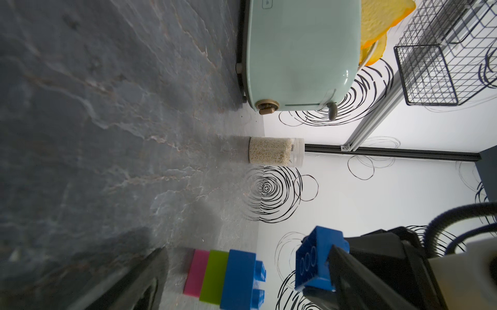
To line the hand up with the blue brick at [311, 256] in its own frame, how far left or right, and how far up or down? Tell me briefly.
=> The gripper should go 46 mm right and 28 mm down.
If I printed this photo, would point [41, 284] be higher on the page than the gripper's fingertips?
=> No.
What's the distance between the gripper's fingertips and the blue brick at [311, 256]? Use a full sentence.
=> From the fingertips, the distance to the blue brick at [311, 256] comes to 57 mm.
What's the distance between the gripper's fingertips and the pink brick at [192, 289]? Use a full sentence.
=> From the fingertips, the distance to the pink brick at [192, 289] comes to 80 mm.
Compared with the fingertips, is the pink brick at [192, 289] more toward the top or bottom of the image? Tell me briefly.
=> The pink brick at [192, 289] is closer to the bottom edge than the fingertips.
